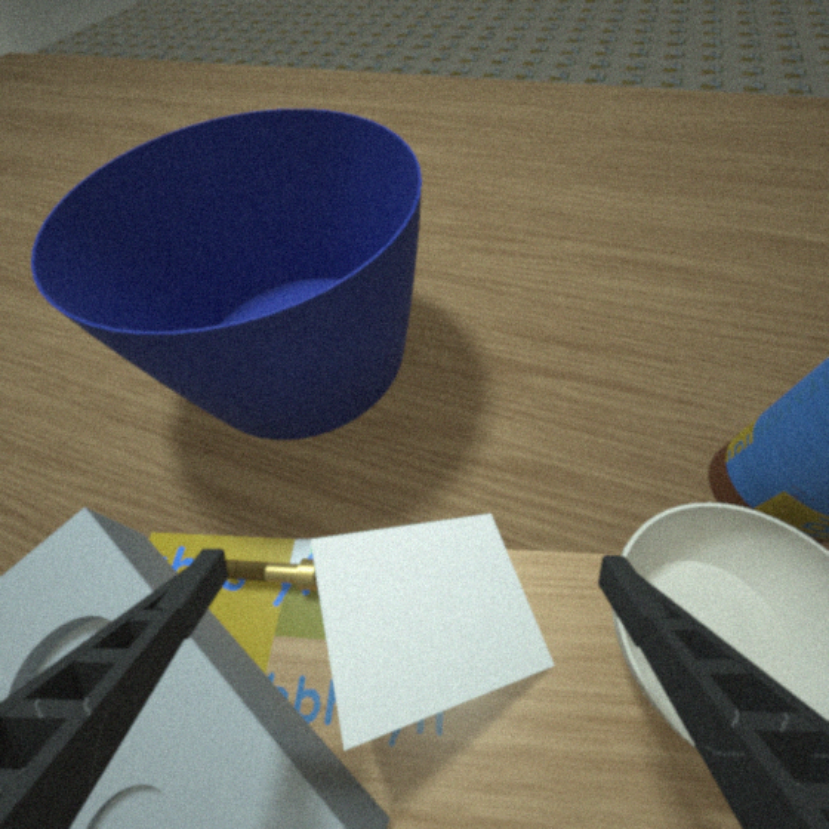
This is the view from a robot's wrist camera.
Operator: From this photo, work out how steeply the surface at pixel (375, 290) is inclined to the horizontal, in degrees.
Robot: 83 degrees.
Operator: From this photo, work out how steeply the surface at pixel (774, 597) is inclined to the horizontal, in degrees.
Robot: 46 degrees.
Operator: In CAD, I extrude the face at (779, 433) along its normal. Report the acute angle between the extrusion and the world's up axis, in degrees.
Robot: 90 degrees.
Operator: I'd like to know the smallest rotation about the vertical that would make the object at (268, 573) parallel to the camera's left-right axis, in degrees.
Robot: 4 degrees.
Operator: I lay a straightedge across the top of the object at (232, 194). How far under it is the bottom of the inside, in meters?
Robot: 0.094 m.
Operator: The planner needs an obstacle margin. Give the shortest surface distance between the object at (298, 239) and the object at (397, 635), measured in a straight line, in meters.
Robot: 0.060 m.
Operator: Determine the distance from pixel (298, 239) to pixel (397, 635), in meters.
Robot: 0.233 m.
